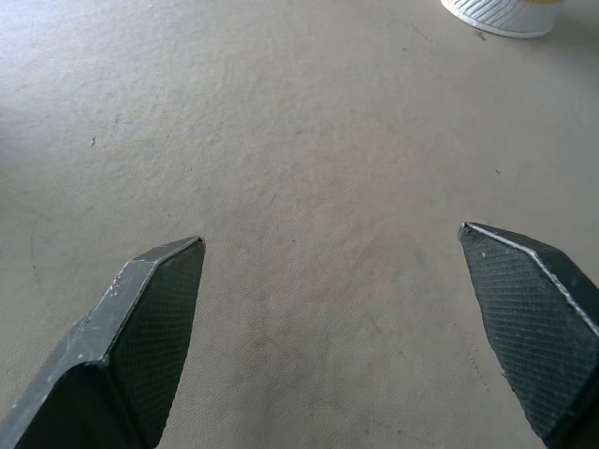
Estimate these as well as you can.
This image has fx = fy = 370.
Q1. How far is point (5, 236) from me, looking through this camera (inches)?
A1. 4.5 inches

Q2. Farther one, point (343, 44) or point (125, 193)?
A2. Point (343, 44)

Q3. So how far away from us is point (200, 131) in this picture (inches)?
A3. 5.9 inches

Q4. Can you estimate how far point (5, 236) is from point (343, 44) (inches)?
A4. 7.0 inches

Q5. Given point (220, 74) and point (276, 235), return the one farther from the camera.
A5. Point (220, 74)

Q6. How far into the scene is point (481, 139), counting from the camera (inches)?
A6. 6.6 inches

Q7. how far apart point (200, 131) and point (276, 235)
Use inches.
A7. 2.2 inches

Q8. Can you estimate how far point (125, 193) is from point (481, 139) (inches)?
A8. 6.0 inches

